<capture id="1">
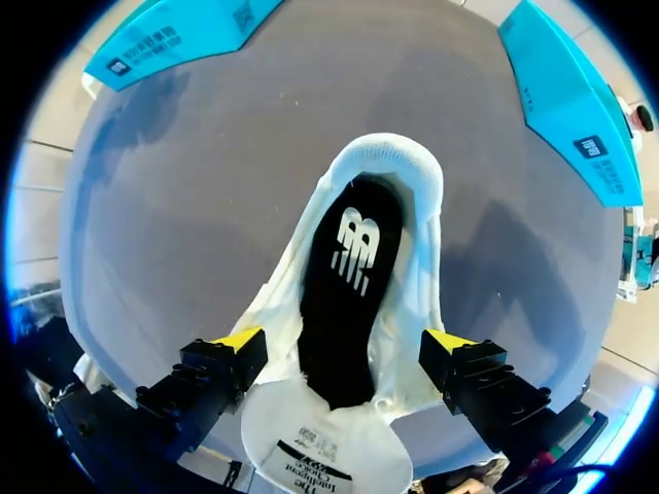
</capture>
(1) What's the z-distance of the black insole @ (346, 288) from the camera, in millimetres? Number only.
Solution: 155
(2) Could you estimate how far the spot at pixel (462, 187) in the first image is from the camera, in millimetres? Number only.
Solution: 189
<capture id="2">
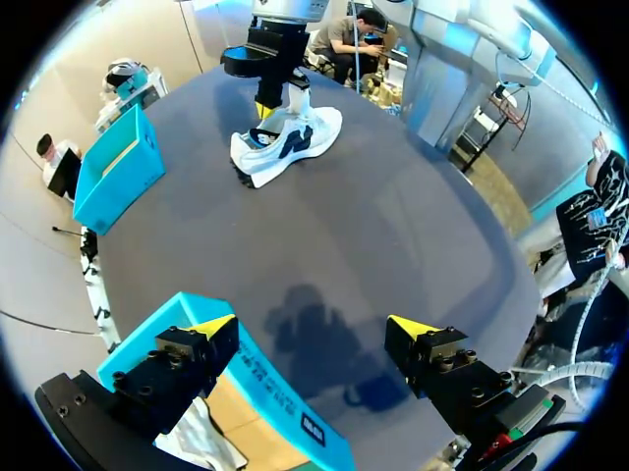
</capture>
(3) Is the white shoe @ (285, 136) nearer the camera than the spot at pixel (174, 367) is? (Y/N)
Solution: N.
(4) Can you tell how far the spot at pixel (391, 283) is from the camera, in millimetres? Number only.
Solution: 357
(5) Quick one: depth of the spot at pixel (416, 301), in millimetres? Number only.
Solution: 344
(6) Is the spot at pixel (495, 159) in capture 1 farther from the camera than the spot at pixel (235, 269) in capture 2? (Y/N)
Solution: N.
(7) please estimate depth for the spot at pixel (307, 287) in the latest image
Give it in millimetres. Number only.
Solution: 357
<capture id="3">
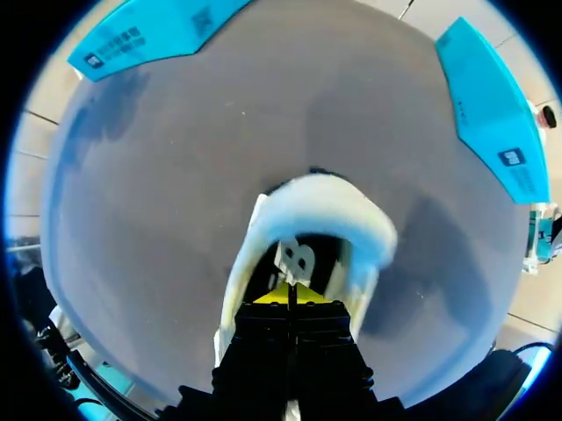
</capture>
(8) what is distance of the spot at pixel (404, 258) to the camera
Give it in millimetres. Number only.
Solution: 177
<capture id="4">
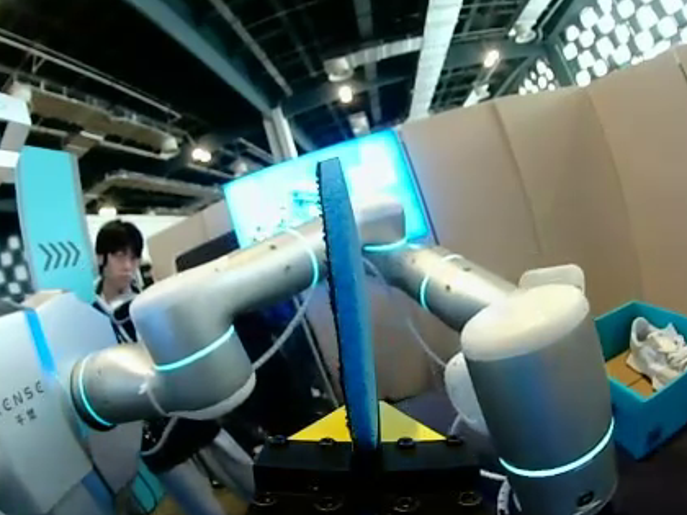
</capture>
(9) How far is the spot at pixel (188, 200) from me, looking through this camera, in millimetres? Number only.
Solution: 6062
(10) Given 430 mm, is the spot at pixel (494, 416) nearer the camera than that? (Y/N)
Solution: Y.
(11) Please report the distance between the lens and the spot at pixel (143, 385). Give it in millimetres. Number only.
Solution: 359
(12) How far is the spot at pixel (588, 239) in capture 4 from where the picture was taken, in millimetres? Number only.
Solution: 1886
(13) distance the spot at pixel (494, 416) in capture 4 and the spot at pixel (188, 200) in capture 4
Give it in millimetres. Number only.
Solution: 6725
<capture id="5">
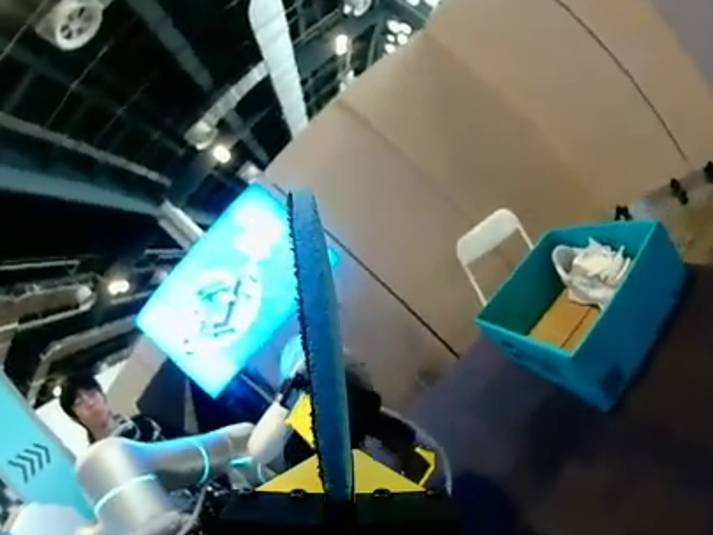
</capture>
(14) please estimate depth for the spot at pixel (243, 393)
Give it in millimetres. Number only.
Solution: 2086
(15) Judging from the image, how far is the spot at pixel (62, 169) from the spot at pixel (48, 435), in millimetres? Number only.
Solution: 3083
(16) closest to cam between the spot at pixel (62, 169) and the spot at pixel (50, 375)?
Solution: spot at pixel (62, 169)
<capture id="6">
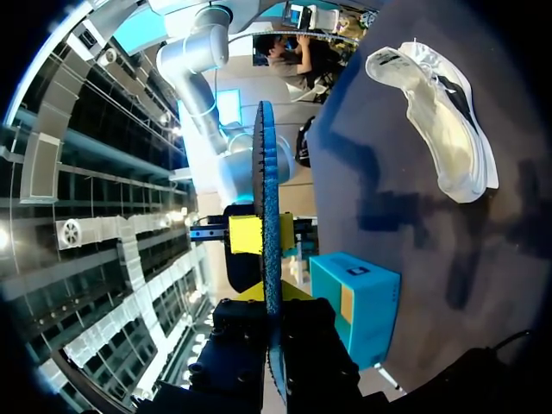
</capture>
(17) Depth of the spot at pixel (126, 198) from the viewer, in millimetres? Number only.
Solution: 3890
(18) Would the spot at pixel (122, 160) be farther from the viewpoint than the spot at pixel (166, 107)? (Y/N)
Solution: N.
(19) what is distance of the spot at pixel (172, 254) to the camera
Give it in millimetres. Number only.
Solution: 5659
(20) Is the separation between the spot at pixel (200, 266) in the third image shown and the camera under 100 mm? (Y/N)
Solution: N.
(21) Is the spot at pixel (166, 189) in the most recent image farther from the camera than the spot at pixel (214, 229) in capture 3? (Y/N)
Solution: Y.
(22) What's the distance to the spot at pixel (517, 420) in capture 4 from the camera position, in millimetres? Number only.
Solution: 178
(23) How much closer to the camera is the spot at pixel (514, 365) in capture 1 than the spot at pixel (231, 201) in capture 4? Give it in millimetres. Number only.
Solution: 1684
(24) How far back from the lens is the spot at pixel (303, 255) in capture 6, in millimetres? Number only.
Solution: 2034
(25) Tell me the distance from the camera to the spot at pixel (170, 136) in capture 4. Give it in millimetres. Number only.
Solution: 4566
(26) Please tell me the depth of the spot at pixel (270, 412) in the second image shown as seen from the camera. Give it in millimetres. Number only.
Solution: 177
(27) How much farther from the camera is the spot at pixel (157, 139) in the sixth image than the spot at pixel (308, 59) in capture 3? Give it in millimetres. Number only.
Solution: 4775
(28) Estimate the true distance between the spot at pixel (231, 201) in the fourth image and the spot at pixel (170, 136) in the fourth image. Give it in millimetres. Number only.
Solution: 3672
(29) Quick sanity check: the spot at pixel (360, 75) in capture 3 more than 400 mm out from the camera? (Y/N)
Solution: N.
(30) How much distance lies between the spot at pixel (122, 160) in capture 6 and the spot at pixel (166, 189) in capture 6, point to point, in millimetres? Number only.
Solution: 2462
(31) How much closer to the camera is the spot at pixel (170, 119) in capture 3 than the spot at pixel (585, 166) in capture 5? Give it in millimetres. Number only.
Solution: 1938
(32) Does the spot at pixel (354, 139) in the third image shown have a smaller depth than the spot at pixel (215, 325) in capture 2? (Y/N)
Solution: N.
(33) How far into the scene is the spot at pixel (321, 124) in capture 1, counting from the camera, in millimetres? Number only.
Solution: 180
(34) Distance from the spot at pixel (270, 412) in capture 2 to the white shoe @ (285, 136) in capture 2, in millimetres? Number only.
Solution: 439
